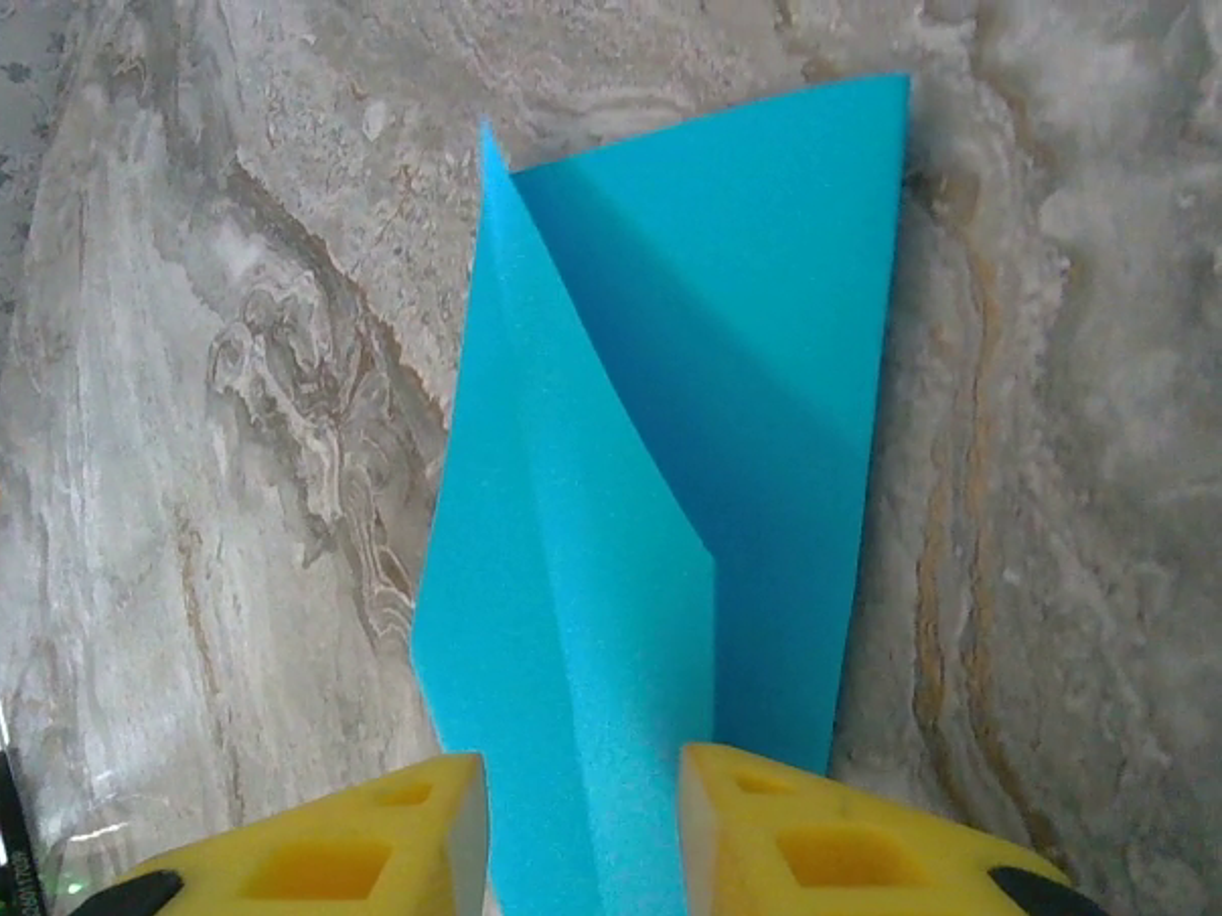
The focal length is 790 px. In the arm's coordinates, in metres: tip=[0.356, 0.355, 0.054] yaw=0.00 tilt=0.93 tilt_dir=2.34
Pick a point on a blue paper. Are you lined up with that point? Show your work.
Blue paper: pixel (643, 562)
Where the gripper would land if lowered vertically: (739, 751)
Error right in the picture ≈ -0.009 m
Error up in the picture ≈ 0.028 m
Picture right, in the arm's axes = (cos(yaw), sin(yaw)) = (cos(0.00), sin(0.00)) = (1.000, 0.000)
Picture up, in the arm's axes = (-sin(yaw), cos(yaw)) = (0.000, 1.000)
Move = error right × picture right + error up × picture up = -0.009 × (1.000, 0.000) + 0.028 × (0.000, 1.000) = (-0.009, 0.028) m
Target = tip + move = (0.356, 0.355) + (-0.009, 0.028) = (0.347, 0.383) m
Length of the move = √((-0.009)² + 0.028²) = 0.029 m
Lined up (within 0.02 m)? 0.029 ≥ 0.02, so no
